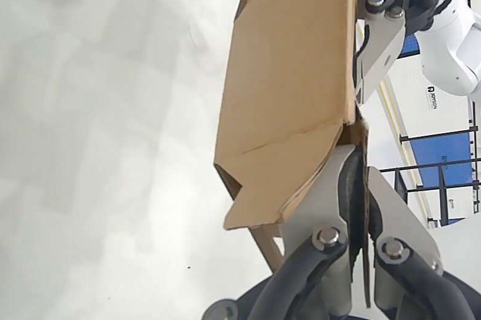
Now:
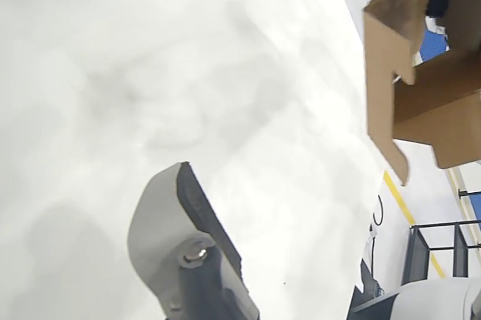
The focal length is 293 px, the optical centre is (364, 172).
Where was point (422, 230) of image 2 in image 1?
hidden
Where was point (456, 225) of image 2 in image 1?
[397, 171]
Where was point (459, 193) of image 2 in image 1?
[400, 139]
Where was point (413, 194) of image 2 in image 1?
hidden
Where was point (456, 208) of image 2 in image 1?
[398, 153]
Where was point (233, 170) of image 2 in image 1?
[85, 134]
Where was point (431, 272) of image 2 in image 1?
hidden
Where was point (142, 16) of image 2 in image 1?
out of view
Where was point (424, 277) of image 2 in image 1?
hidden
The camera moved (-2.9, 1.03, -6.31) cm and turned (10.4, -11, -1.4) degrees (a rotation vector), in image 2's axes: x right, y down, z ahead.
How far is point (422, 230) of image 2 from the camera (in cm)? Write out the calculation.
Match in image 1: hidden, so can't triangulate
Depth ≈ 260.1 cm
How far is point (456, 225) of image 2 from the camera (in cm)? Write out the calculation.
Match in image 1: (397, 171)
Lens distortion: small
With the camera's turn undone = (397, 171) rotated by (-10.4, 11, 1.4) degrees = (457, 228)
Disparity in y = 228 − 225 = 3 px, too small to triangulate
Depth ≈ 230.2 cm
